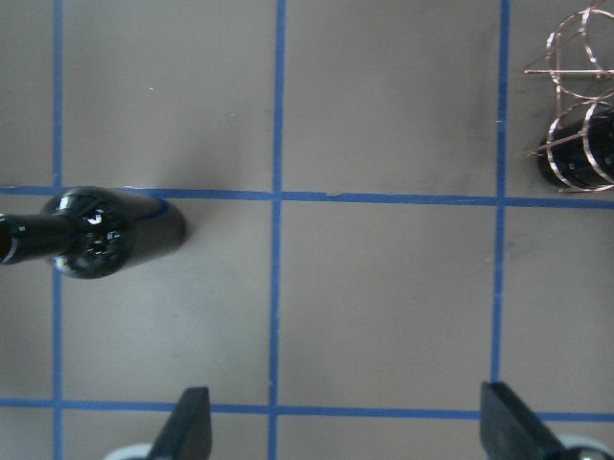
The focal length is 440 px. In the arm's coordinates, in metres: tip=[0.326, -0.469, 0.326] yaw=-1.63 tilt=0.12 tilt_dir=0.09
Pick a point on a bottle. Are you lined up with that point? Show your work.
Bottle: at (92, 232)
Where the gripper would land: (326, 289)
Error right in the image ≈ -0.168 m
Error up in the image ≈ 0.062 m
Image right, in the arm's axes = (cos(yaw), sin(yaw)) = (cos(-1.63), sin(-1.63)) = (-0.059, -0.998)
Image up, in the arm's axes = (-sin(yaw), cos(yaw)) = (0.998, -0.059)
Move = error right · image right + error up · image up = -0.168 · (-0.059, -0.998) + 0.062 · (0.998, -0.059) = (0.072, 0.164) m
Target = tip + move = (0.326, -0.469) + (0.072, 0.164) = (0.398, -0.305) m
Length of the move = √(0.072² + 0.164²) = 0.179 m
Lined up (within 0.02 m)? 0.179 ≥ 0.02, so no
